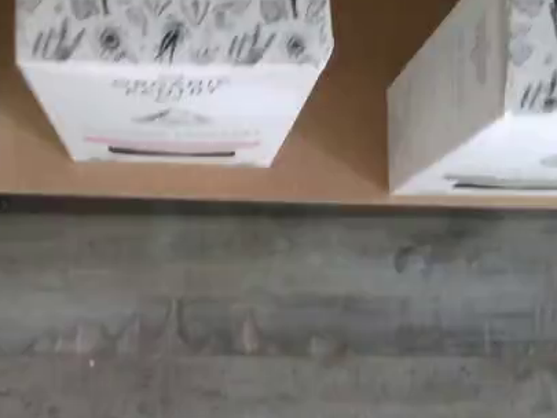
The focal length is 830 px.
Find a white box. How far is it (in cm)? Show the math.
Position in the image: (176, 43)
Edge pixels: (18, 46), (332, 46)
Size in pixels = 332 − 18 = 314 px
Physical size ≈ 12.0 cm
Depth = focal length × physical size ÷ size in pixels = 830 × 12.0 ÷ 314 = 31.7 cm
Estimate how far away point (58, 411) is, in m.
0.549
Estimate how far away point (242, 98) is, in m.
0.358
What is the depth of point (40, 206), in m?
0.566
